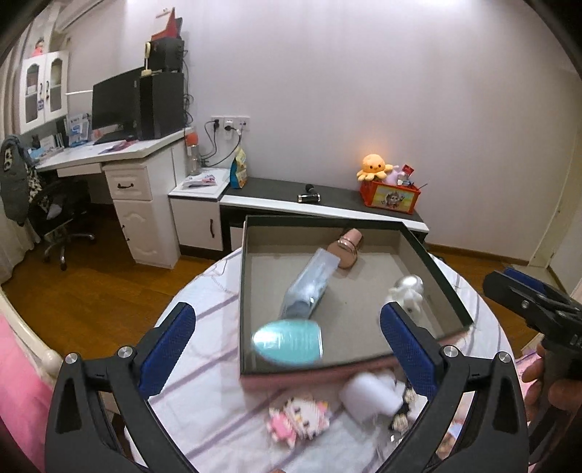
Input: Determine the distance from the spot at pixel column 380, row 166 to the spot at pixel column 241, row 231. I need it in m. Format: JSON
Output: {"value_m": 0.856}
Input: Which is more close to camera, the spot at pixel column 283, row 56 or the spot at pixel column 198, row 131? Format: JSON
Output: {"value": "spot at pixel column 283, row 56"}
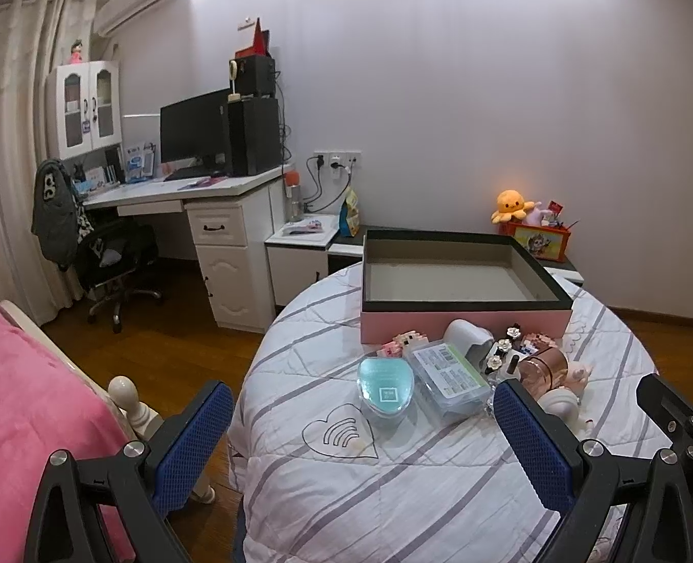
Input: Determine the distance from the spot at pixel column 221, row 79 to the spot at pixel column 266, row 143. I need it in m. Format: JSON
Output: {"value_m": 0.612}
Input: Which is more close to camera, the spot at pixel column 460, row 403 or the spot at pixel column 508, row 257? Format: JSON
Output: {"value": "spot at pixel column 460, row 403"}
